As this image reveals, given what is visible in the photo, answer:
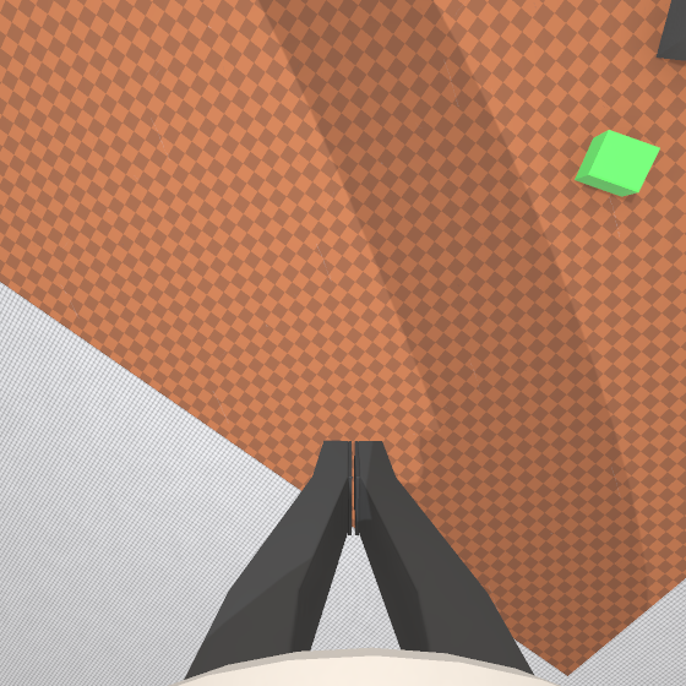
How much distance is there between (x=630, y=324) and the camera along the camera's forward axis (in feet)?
1.244

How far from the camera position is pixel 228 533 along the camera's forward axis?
4.430 feet

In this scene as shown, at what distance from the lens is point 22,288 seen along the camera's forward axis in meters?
0.413

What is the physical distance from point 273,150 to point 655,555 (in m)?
0.593

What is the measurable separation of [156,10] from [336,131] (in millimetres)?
192

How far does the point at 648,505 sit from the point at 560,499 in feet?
0.304

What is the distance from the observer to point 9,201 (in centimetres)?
39.4

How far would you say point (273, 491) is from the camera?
1.303 metres

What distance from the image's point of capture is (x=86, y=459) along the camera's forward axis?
52.14 inches

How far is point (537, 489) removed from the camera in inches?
16.67

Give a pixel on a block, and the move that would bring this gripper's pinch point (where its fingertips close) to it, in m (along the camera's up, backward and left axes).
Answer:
(616,163), offset (0.192, -0.200, -0.228)

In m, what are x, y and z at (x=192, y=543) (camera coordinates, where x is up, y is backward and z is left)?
(-0.708, -1.369, 0.531)

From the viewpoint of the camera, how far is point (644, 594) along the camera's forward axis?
1.452 feet

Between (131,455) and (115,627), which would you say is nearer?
(131,455)

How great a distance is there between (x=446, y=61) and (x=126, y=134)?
0.305m

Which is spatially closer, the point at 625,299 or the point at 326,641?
the point at 625,299

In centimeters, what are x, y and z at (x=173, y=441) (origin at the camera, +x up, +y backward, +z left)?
(-32.8, -128.7, 56.4)

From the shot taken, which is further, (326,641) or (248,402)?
(326,641)
